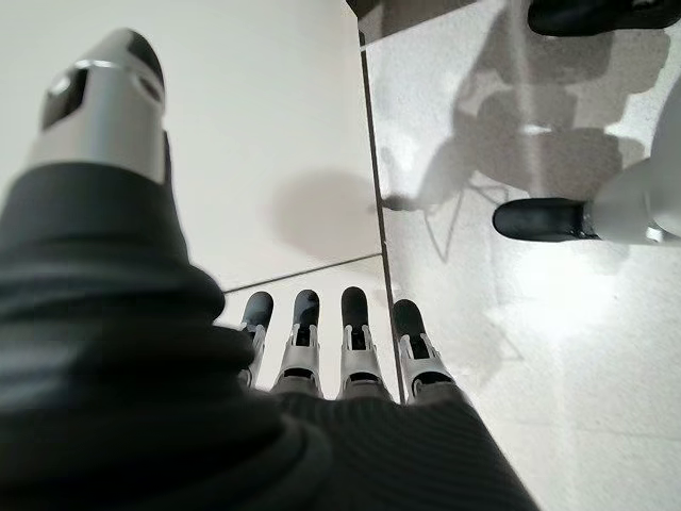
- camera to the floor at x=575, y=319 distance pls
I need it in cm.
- About 53.7 cm.
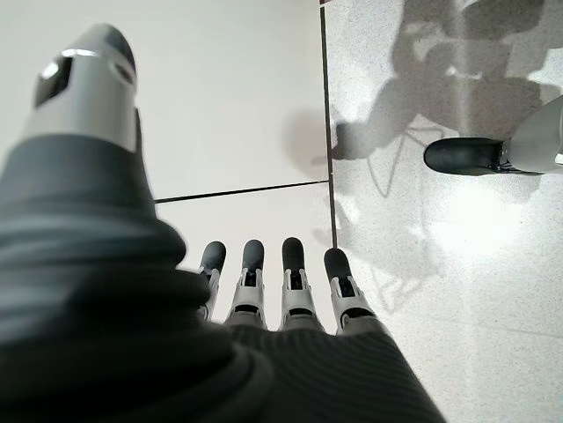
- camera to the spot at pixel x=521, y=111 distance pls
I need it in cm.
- About 49.4 cm.
